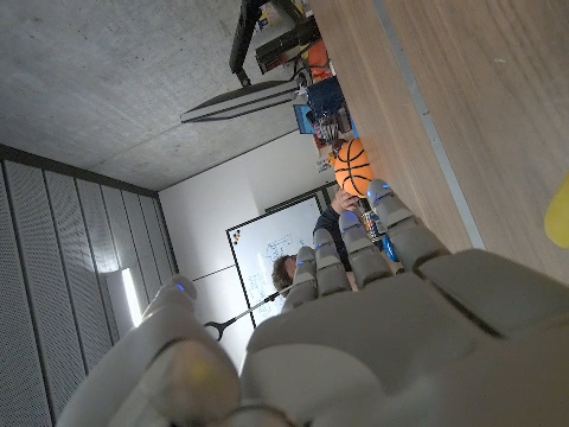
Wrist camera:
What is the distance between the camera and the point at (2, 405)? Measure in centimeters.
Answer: 98.4 centimetres
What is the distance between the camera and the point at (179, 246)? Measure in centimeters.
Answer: 245.0 centimetres
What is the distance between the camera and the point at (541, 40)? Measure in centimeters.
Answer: 14.1 centimetres
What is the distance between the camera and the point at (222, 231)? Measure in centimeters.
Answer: 240.4 centimetres
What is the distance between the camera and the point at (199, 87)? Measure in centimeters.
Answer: 151.0 centimetres
